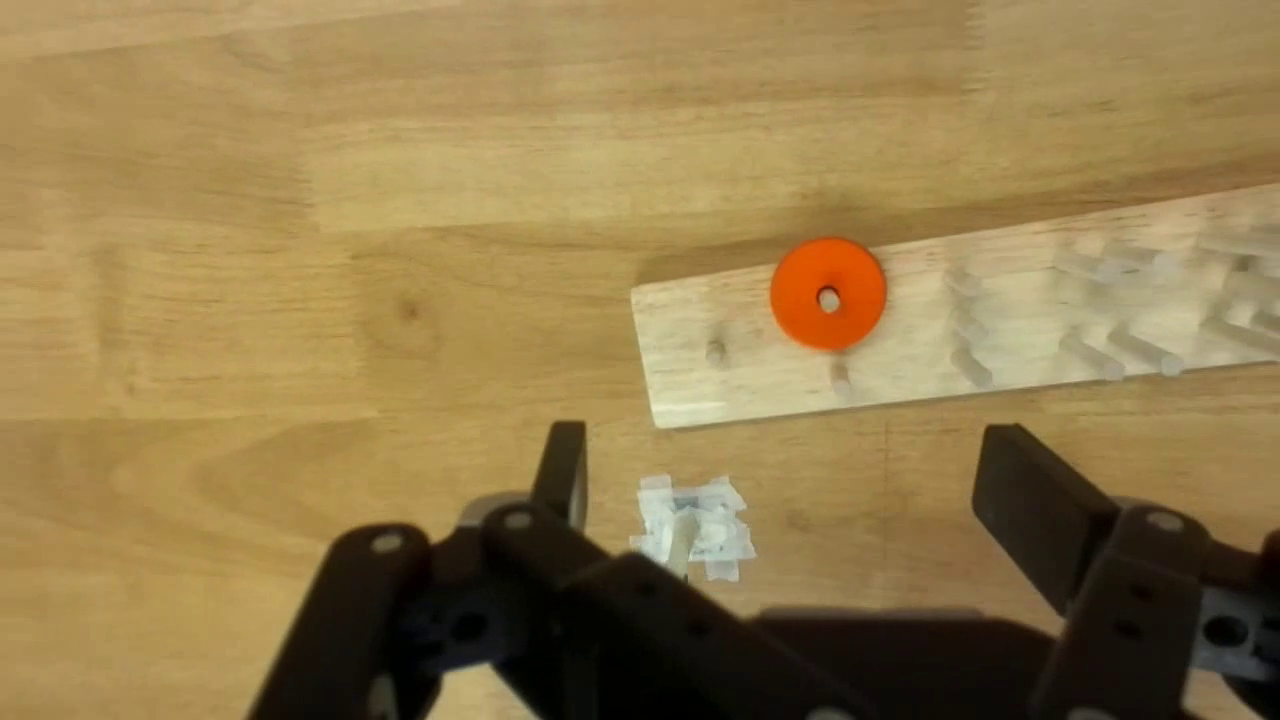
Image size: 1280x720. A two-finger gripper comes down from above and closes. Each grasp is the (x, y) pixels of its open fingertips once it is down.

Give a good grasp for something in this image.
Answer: [[741, 314], [917, 270]]

